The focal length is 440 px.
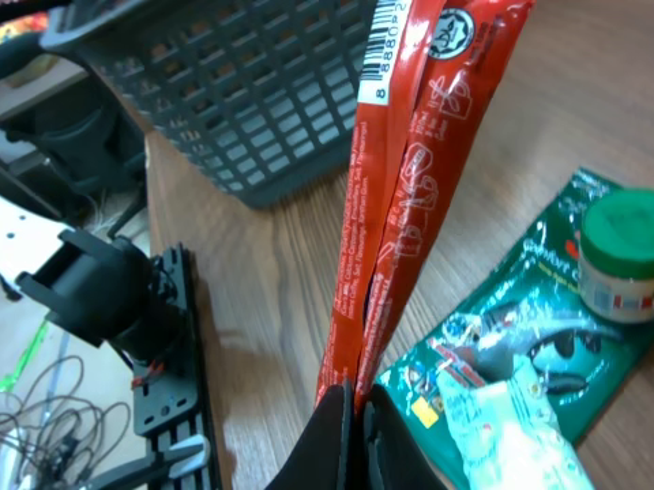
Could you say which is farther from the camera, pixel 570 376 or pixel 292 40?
pixel 292 40

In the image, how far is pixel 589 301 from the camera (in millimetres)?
329

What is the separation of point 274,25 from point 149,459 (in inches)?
16.27

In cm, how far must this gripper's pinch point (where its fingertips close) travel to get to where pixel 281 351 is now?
36.2

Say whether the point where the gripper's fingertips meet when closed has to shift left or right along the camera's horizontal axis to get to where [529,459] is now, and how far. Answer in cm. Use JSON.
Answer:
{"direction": "right", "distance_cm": 12.3}

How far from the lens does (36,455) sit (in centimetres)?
157.1

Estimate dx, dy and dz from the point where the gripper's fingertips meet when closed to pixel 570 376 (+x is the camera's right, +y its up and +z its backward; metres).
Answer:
(0.173, -0.063, -0.218)

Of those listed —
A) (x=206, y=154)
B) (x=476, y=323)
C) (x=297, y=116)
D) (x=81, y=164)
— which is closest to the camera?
(x=476, y=323)

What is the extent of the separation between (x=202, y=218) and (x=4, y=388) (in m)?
1.732

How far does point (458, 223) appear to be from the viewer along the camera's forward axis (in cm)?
45.8

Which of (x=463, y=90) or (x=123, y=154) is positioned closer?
(x=463, y=90)

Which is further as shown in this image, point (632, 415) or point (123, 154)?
point (123, 154)

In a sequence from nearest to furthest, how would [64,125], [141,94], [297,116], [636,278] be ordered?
1. [636,278]
2. [141,94]
3. [297,116]
4. [64,125]

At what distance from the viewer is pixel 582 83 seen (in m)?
0.517

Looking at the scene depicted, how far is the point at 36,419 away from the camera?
1.680 meters

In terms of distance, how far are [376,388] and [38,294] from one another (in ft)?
1.178

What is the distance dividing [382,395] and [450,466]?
10.68 inches

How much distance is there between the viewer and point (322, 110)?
52.6 cm

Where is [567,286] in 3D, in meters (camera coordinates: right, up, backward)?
(0.202, -0.035, -0.355)

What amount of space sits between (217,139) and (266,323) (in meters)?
0.214

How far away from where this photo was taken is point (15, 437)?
65.28 inches

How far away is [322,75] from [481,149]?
0.204 meters

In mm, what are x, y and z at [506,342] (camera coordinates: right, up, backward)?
(144, -78, -343)

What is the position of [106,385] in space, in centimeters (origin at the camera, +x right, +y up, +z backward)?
(-79.4, -51.2, -165.6)

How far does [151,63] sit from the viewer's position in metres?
0.422

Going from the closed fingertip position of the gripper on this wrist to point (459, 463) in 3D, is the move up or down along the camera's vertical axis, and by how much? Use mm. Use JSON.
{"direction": "down", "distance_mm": 120}

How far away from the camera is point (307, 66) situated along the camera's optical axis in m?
0.479
